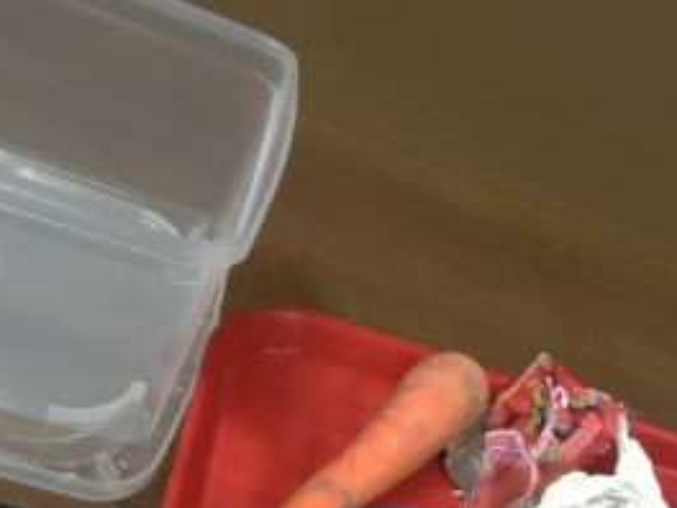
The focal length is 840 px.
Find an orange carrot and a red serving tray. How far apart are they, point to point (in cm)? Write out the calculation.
Orange carrot: at (439, 401), depth: about 34.7 cm
Red serving tray: at (301, 373), depth: about 37.6 cm
Gap in the image plane: about 6.1 cm
Depth gap = 37.6 - 34.7 = 2.9 cm
Straight-line distance = sqrt(gap in the image plane^2 + depth gap^2) = sqrt(6.1^2 + 2.9^2) = 6.8 cm
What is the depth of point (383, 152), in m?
0.59
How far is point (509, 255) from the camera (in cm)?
54.7
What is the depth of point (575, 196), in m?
0.62
